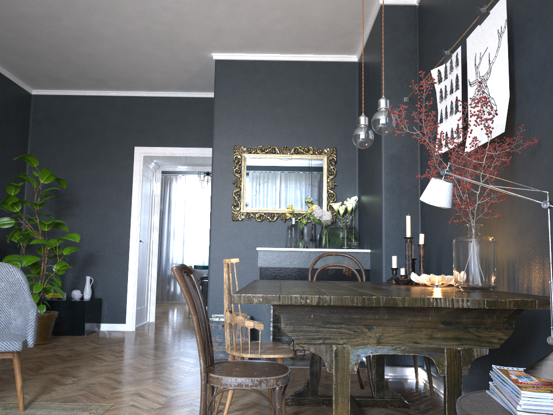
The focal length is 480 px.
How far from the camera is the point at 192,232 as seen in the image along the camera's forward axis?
34.5 feet

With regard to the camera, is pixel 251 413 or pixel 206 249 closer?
pixel 251 413

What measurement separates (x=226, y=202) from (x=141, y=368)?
181cm

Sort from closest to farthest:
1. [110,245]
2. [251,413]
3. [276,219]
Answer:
[251,413] → [276,219] → [110,245]

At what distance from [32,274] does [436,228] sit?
3759mm

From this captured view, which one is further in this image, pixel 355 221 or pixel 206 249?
pixel 206 249

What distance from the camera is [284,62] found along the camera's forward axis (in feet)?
16.4

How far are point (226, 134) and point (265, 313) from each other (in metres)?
1.88

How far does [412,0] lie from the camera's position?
389 cm

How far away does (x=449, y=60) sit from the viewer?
2874 millimetres

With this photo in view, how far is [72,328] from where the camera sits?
17.5ft

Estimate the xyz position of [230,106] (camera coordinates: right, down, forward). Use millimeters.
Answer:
(-472, -1127, 4954)

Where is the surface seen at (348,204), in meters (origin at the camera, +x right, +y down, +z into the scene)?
(0.69, -0.10, 4.61)

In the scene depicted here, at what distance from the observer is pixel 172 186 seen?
10669 mm

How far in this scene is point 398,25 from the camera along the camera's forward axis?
153 inches

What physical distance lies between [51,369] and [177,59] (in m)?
3.29

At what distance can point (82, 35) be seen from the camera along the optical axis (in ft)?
15.2

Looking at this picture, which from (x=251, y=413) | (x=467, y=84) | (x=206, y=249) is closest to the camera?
(x=251, y=413)

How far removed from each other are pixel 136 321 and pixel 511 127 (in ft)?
16.9

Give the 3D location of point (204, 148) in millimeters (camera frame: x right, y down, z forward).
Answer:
(-901, -835, 6032)

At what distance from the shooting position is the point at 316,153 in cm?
488

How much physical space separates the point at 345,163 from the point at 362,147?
2.44m

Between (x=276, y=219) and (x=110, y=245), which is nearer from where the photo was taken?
(x=276, y=219)
